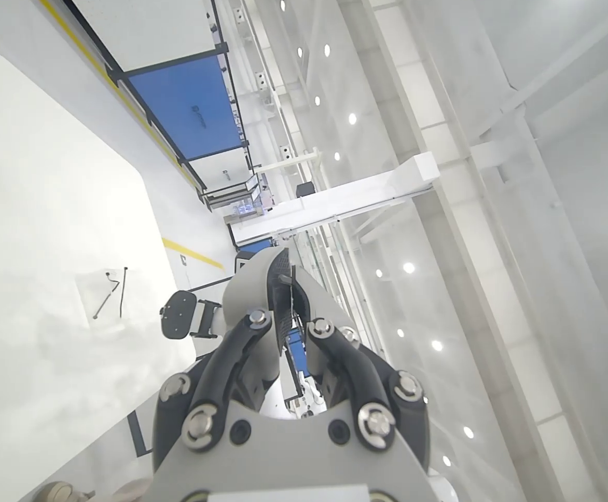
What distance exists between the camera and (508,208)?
2.808 meters

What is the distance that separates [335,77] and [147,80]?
11.606ft

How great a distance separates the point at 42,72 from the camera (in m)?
1.109

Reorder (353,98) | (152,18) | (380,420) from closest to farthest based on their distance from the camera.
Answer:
(380,420) → (152,18) → (353,98)

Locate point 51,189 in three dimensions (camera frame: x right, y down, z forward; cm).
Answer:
(-39.8, -9.7, 34.5)

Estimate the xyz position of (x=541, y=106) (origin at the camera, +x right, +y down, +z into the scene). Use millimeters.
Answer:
(2174, -1324, 2261)

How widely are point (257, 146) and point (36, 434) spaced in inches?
224.37

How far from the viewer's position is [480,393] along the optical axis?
3352 mm

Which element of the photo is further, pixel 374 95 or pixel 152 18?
pixel 374 95

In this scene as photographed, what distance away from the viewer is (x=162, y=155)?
2.429 metres

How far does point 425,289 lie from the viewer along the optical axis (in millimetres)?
3944

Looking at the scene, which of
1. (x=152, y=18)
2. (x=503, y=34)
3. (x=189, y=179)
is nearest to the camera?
(x=152, y=18)

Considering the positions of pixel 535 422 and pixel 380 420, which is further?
pixel 535 422

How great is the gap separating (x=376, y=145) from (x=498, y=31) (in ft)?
5.869

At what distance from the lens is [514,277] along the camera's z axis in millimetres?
2873

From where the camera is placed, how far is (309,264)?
5835mm

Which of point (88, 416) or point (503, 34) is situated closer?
point (88, 416)

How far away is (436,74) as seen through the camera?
120.81 inches

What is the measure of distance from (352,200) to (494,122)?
1.739 m

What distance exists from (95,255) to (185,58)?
2.208 m

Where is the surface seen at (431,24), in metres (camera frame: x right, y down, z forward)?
(1.538, -2.736, 3.008)

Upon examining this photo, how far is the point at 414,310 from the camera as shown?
167.68 inches

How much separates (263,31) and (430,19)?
13.510 ft
